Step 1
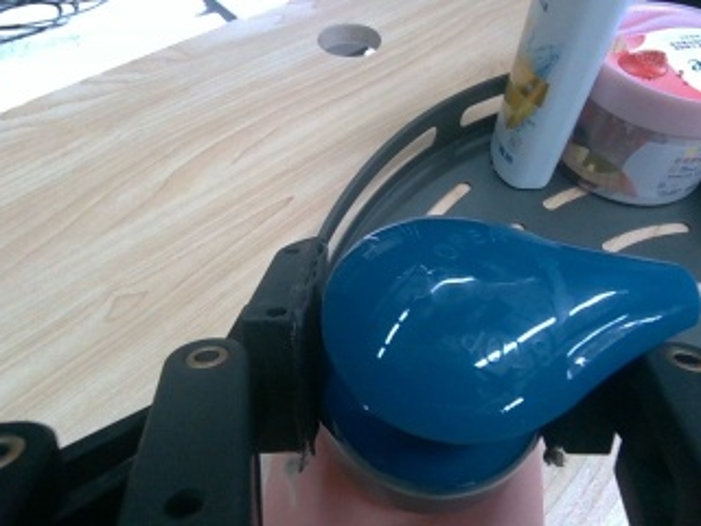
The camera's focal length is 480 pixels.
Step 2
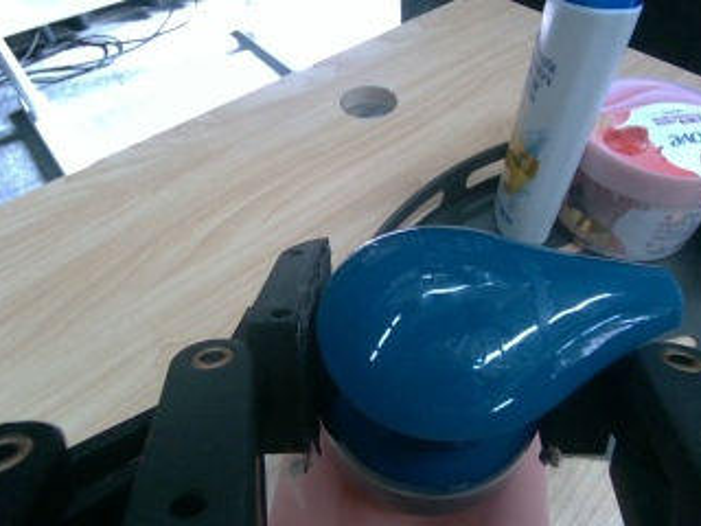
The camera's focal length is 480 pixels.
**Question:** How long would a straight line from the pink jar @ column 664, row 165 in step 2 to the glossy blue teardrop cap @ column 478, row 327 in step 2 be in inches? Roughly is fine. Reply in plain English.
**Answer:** As the crow flies, the pink jar @ column 664, row 165 in step 2 to the glossy blue teardrop cap @ column 478, row 327 in step 2 is 9 inches.

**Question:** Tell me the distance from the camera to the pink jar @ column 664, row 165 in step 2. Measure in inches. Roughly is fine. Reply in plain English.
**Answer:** The pink jar @ column 664, row 165 in step 2 appears at a camera distance of 9 inches.

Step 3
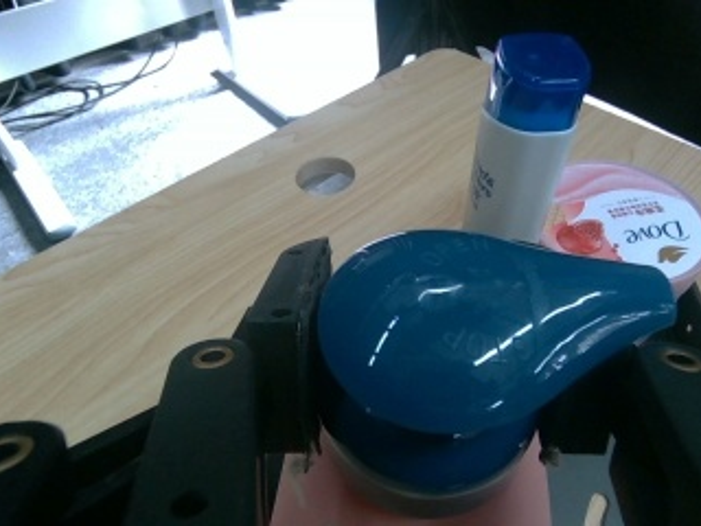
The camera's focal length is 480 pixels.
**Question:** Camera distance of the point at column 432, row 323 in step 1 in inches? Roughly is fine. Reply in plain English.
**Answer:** The point at column 432, row 323 in step 1 is at a depth of 3 inches.

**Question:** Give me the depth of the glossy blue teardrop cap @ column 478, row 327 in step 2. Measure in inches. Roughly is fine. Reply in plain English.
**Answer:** The camera sees the glossy blue teardrop cap @ column 478, row 327 in step 2 at a depth of 3 inches.

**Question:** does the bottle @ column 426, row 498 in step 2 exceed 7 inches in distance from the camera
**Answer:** no

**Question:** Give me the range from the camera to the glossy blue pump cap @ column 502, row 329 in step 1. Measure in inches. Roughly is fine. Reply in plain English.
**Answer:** The glossy blue pump cap @ column 502, row 329 in step 1 has a depth from the camera of 3 inches.

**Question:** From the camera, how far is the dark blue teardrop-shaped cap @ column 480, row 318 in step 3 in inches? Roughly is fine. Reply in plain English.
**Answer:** From the lens, the dark blue teardrop-shaped cap @ column 480, row 318 in step 3 is about 3 inches away.

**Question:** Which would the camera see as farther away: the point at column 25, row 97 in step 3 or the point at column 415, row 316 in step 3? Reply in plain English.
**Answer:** As for the point at column 25, row 97 in step 3 and the point at column 415, row 316 in step 3, the farther away is the point at column 25, row 97 in step 3.

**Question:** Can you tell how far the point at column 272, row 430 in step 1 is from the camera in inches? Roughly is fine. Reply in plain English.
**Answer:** Along the camera's viewing axis, the point at column 272, row 430 in step 1 is 3 inches out.

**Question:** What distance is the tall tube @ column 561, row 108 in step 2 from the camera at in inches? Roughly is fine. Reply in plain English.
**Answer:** The range from the camera to the tall tube @ column 561, row 108 in step 2 is 9 inches.

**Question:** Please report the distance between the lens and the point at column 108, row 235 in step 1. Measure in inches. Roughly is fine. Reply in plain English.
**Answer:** In camera coordinates, the point at column 108, row 235 in step 1 has a depth of 10 inches.

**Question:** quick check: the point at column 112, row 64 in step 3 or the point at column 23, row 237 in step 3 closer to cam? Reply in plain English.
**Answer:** In the depth comparison of the point at column 112, row 64 in step 3 and the point at column 23, row 237 in step 3, the closer one is the point at column 23, row 237 in step 3.

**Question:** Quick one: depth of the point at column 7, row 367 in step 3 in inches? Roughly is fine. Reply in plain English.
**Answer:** The distance from the camera to the point at column 7, row 367 in step 3 is 12 inches.

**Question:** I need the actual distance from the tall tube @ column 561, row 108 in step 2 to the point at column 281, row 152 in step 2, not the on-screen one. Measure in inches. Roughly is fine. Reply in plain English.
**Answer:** Measured in 3D, the distance from the tall tube @ column 561, row 108 in step 2 to the point at column 281, row 152 in step 2 is 9 inches.

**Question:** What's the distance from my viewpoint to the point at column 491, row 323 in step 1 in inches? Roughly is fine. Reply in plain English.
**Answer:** The estimated depth of the point at column 491, row 323 in step 1 from the camera is 3 inches.

